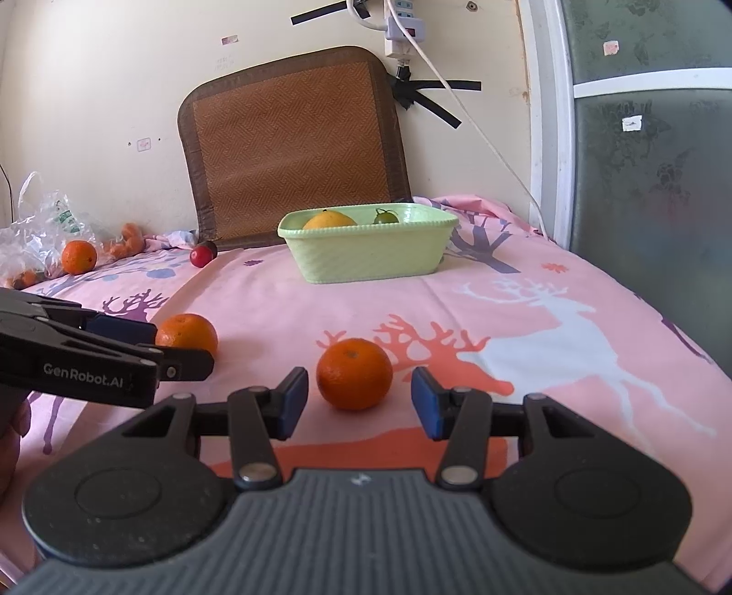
**Is pixel (x=544, y=174) nearer than 20 centimeters to the camera or not? Answer yes or no.**
no

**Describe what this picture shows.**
Gripper jaws are positioned around an orange fruit on a pink patterned tablecloth, with a pale green basket of fruit, a brown mesh chair back and another gripper nearby.

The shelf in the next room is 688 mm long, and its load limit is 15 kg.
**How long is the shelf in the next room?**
The shelf in the next room is 688 mm long.

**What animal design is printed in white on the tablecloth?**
The tablecloth has a white deer with antlers printed on it.

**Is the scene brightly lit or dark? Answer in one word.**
Bright

